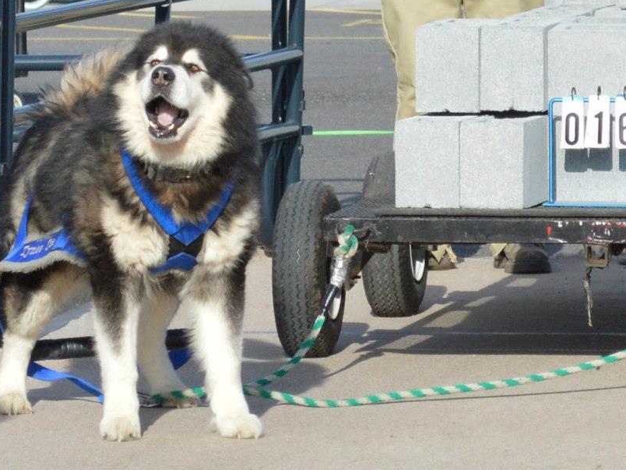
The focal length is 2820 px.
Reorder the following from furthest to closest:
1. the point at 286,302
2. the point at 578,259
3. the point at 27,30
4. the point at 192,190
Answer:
the point at 578,259
the point at 27,30
the point at 286,302
the point at 192,190

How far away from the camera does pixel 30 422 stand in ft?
31.1

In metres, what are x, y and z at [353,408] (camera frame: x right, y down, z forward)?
(0.14, 0.60, 9.74)

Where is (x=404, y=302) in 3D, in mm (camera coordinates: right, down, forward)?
(416, 304, 12845)

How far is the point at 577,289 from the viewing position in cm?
1409

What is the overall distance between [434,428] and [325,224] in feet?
5.68

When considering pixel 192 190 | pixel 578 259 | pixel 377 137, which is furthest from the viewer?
pixel 377 137

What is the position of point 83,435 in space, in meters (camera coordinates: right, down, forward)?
(-0.74, 0.64, 9.10)

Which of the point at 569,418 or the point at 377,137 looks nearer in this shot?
the point at 569,418

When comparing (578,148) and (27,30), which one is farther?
(27,30)

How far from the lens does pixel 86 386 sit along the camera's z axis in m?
9.72

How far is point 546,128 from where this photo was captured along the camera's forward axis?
10634mm

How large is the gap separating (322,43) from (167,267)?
29.9m

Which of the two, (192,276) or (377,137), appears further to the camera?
(377,137)

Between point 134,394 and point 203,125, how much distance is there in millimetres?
882

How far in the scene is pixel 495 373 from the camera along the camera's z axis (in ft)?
35.1

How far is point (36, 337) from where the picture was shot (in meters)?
9.96

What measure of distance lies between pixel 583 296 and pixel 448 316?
86cm

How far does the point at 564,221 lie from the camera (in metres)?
10.1

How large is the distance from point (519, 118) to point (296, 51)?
6.24 metres

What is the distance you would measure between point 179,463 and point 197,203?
3.28ft

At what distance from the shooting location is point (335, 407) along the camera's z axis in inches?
384

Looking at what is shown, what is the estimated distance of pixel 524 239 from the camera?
10208 millimetres
